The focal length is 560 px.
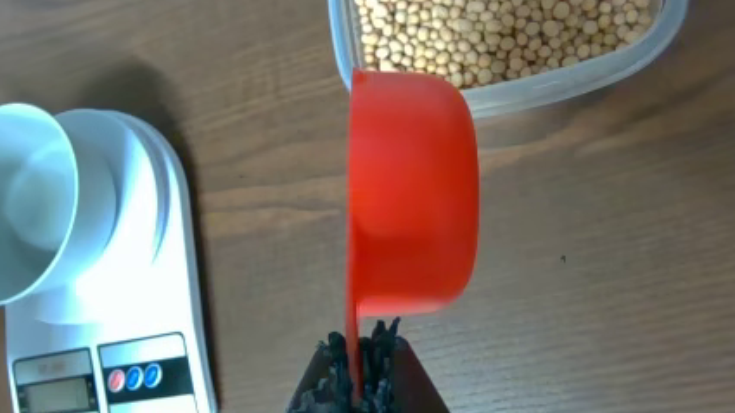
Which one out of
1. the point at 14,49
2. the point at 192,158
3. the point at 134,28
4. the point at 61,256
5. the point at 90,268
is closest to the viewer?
the point at 61,256

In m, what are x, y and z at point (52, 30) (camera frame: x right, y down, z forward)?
(-0.255, -0.143, 0.439)

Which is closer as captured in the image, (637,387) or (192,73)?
(637,387)

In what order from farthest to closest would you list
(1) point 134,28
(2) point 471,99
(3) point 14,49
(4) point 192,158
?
(3) point 14,49 → (1) point 134,28 → (4) point 192,158 → (2) point 471,99

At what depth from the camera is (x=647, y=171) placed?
0.974 feet

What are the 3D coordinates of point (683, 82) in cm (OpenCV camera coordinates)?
(16.6, -6.6, 29.7)

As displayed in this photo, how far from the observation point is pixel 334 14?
281 millimetres

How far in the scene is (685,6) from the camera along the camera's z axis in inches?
9.38

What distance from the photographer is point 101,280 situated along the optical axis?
0.343 meters

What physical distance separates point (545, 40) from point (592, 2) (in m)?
0.027

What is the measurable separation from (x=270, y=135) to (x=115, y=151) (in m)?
0.099

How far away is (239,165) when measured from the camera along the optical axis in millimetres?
369

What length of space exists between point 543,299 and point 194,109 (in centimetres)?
25.9

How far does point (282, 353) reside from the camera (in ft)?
1.126

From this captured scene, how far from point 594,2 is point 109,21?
34.7 centimetres

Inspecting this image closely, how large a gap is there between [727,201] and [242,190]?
274 mm

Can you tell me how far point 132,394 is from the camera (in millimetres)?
351

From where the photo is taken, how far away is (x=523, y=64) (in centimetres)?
27.2

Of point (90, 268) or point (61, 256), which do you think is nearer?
point (61, 256)

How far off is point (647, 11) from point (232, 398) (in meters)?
0.310

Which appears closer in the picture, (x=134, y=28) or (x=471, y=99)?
(x=471, y=99)

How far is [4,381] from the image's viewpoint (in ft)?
1.330

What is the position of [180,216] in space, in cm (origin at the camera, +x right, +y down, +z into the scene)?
(-11.9, 0.6, 35.3)
